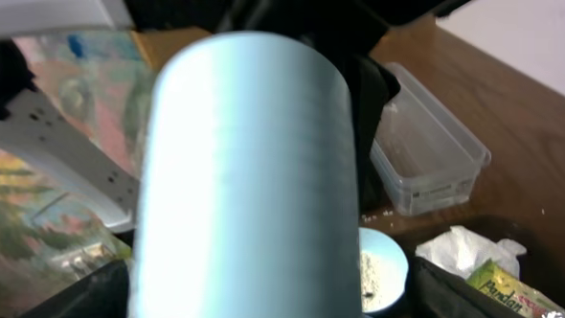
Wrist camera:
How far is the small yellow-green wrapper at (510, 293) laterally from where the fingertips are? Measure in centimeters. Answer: right 28.8
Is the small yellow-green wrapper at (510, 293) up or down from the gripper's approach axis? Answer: down
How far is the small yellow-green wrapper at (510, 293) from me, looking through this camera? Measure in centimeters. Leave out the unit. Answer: 36.9
